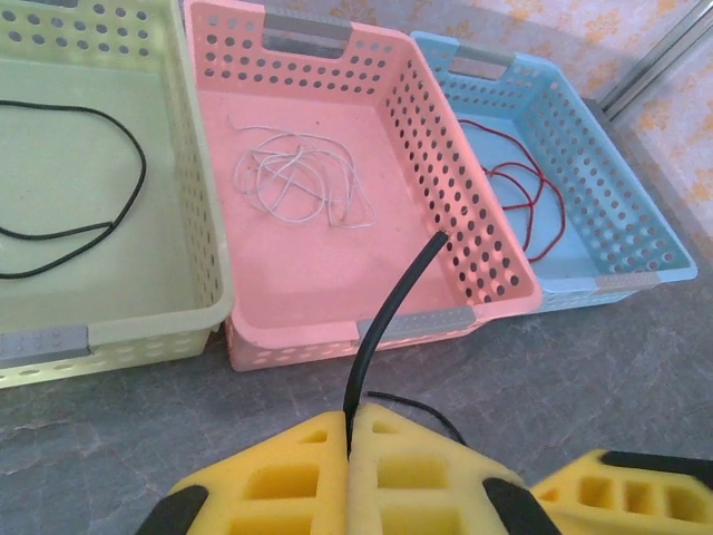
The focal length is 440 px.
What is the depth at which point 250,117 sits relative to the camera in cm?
40.3

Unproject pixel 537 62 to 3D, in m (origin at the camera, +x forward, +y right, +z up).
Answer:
(0.500, 0.214, 0.236)

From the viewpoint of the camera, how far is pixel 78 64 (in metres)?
0.359

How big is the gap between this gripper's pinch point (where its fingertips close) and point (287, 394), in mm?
207

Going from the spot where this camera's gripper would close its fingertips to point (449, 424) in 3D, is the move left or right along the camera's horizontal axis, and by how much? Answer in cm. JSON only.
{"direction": "right", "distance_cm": 7.0}

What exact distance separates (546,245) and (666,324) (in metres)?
0.162

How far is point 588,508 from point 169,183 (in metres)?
0.324

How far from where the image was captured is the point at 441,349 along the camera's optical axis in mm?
352

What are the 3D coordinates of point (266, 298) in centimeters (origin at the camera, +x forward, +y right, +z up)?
(31.6, -6.1, -2.1)

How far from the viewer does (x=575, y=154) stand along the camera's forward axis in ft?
1.615

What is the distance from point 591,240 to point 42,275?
50.0 cm

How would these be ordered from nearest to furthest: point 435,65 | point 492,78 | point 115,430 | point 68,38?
point 115,430, point 68,38, point 435,65, point 492,78

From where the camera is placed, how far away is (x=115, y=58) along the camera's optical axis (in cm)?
36.5

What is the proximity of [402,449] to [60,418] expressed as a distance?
0.243 metres

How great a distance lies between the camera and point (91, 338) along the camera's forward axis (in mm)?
186

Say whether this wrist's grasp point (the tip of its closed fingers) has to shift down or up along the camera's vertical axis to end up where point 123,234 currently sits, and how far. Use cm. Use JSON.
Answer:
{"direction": "up", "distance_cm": 5.8}

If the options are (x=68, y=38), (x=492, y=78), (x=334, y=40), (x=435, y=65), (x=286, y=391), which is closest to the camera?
(x=286, y=391)

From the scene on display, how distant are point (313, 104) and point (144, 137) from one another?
0.560 feet

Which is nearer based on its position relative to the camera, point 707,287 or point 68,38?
point 68,38

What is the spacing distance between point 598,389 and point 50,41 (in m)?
0.542

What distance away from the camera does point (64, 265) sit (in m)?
0.276

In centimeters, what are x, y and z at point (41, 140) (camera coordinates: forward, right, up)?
(31.5, -22.5, 9.3)

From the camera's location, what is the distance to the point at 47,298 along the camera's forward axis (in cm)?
26.4

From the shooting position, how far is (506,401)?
1.142 feet

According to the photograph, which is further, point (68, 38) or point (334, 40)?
point (334, 40)

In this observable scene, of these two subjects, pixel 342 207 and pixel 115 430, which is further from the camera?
pixel 342 207

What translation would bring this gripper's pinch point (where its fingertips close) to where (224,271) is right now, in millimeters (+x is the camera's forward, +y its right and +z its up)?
(130, -66, 33)
